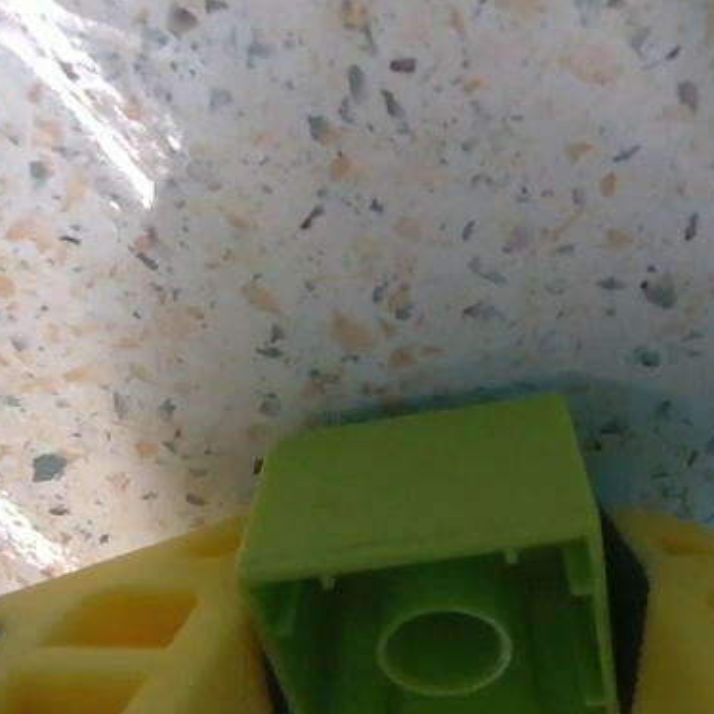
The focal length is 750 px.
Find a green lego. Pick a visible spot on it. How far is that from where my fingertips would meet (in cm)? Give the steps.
Where the fingertips would meet: at (447, 543), depth ≈ 9.3 cm
Green lego: at (422, 552), depth ≈ 6.5 cm
Forward = object depth − fingertip depth = 6.5 − 9.3 = -2.8 cm
Right of the fingertips ≈ -0.3 cm
Down from the fingertips ≈ -1.0 cm
Straight-line distance = √(forward² + right² + down²) = √((-2.8)² + (-0.3)² + (-1.0)²) = 3.0 cm
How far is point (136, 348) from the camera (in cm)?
8.0
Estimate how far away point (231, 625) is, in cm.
6.4
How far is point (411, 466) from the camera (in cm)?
7.4
